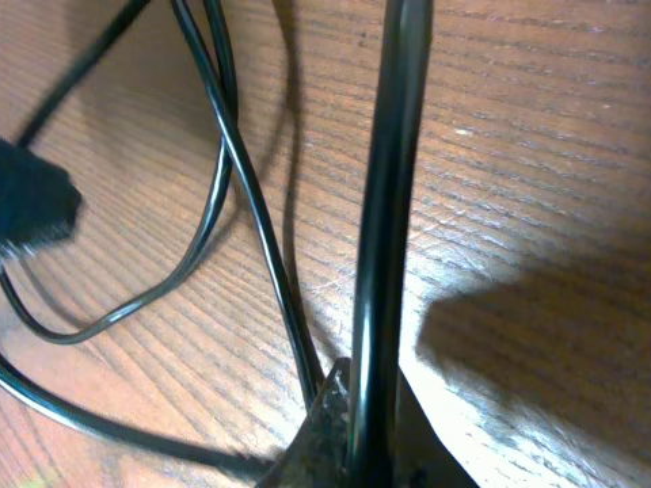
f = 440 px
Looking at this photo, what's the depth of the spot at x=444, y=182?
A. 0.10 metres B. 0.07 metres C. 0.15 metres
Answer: A. 0.10 metres
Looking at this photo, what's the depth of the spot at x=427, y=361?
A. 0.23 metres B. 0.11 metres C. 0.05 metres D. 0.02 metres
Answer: B. 0.11 metres
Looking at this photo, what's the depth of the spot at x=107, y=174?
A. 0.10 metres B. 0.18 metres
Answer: B. 0.18 metres
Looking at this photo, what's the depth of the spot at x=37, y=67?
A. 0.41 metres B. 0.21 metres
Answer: B. 0.21 metres
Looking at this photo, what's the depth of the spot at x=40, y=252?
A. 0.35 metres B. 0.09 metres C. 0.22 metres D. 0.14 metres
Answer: C. 0.22 metres
